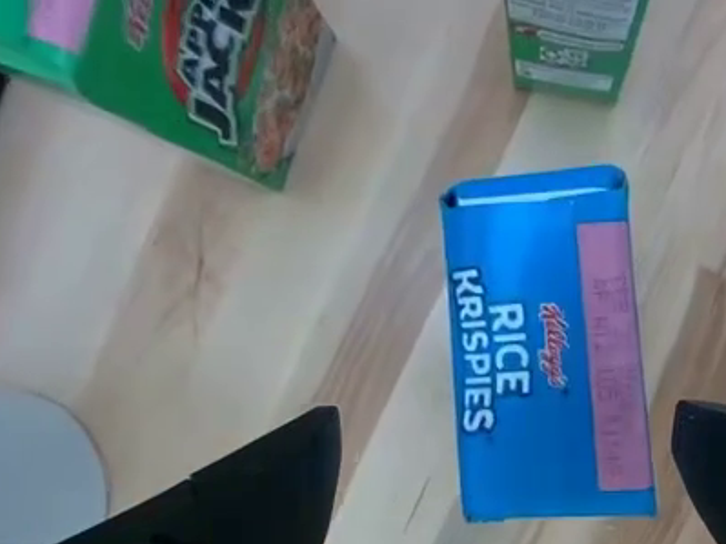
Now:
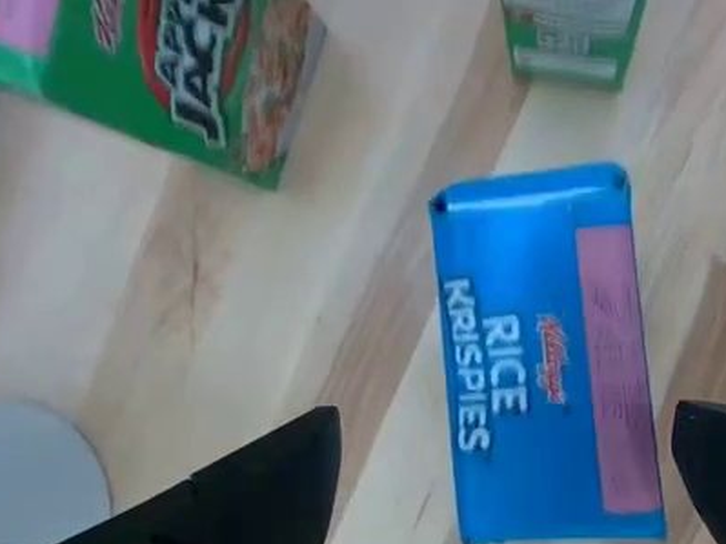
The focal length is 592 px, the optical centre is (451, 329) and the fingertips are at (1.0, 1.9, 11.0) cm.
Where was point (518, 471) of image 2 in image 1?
[520, 451]
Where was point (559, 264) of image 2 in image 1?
[561, 257]
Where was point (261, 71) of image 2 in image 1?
[274, 76]
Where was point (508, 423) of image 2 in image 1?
[511, 404]
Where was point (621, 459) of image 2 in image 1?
[615, 439]
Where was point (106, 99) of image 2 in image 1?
[131, 95]
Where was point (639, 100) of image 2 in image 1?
[633, 114]
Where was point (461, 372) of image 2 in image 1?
[467, 356]
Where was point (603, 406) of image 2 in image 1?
[600, 390]
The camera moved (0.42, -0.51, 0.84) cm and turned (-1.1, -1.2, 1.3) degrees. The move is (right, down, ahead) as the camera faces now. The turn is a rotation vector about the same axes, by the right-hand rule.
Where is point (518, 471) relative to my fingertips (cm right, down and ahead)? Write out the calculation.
In image 1: (520, 451)
Lens distortion: small
Corrected for the turn = (520, 451) rotated by (1.1, 1.2, -1.3) degrees = (535, 438)
Parallax in y = 438 - 471 = -33 px
Pixels from centre = 438 - 329 = 109 px
Depth = (focal length * move down - pixels from centre * move ahead) / parallax = (592 * (-0.51) - 109 * 0.84) / (-33) = (-301.92 - 91.56) / (-33) = -393.48 / (-33) = 11.9 cm
Right of the camera = (x - centre x) * depth / focal length = (518 - 451) * 11.9 / 592 = 1.3 cm
Down from the camera = (y - centre y) * depth / focal length = (471 - 329) * 11.9 / 592 = 2.9 cm
Offset = (right, down, depth) - fingertips = (1.3, 2.9, 11.9) - (1.0, 1.9, 11.0) = (0.3, 1.0, 0.9) cm
Between the fingers? maybe
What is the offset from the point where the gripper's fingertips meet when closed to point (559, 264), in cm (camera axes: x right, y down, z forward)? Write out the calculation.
In image 1: (561, 257)
Lens distortion: small
Corrected for the turn = (561, 257) rotated by (1.1, 1.2, -1.3) degrees = (572, 242)
Parallax in y = 242 - 264 = -22 px
Pixels from centre = 242 - 329 = -87 px
Depth = (focal length * move down - pixels from centre * move ahead) / parallax = (592 * (-0.51) - (-87) * 0.84) / (-22) = (-301.92 - (-73.08)) / (-22) = -228.84 / (-22) = 10.4 cm
Right of the camera = (x - centre x) * depth / focal length = (559 - 451) * 10.4 / 592 = 1.9 cm
Down from the camera = (y - centre y) * depth / focal length = (264 - 329) * 10.4 / 592 = -1.1 cm
Offset = (right, down, depth) - fingertips = (1.9, -1.1, 10.4) - (1.0, 1.9, 11.0) = (0.9, -3.0, -0.6) cm
Between the fingers? no
